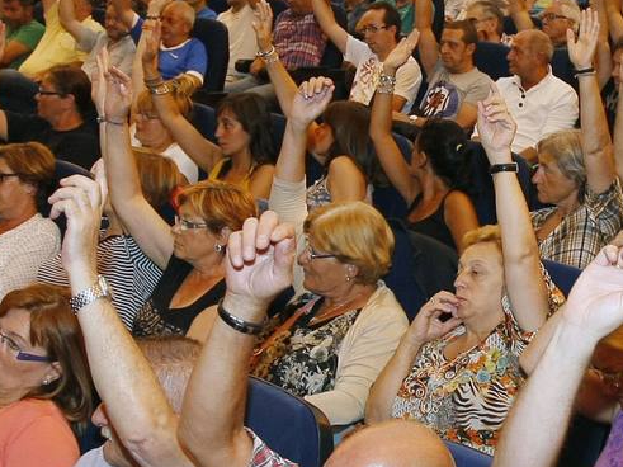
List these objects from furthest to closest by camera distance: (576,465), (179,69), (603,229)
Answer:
(179,69)
(603,229)
(576,465)

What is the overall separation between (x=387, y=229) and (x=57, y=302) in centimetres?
105

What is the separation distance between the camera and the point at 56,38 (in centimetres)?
851

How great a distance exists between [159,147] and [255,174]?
83 cm

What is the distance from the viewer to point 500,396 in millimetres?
3367

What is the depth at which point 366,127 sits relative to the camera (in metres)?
5.16

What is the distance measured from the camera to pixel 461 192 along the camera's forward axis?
499cm

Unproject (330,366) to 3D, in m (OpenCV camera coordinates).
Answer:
(0.05, 0.35, 3.84)

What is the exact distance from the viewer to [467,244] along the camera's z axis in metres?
3.63

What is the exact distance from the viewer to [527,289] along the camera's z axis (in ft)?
11.1

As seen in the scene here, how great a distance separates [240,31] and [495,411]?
5902mm

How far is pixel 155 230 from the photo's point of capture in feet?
14.6

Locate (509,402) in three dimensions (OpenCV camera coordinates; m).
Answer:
(0.46, 0.40, 3.37)

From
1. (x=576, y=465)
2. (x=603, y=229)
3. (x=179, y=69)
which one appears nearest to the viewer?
(x=576, y=465)

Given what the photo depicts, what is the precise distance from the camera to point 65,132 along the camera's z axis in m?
6.47

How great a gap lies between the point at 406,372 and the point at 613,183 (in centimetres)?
128

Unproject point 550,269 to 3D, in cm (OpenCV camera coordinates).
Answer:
(66, 10, 398)

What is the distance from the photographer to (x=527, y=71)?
6.38m

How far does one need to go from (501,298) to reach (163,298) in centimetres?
128

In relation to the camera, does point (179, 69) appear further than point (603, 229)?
Yes

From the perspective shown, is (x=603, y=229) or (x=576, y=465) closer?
(x=576, y=465)

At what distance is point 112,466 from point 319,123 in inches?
108
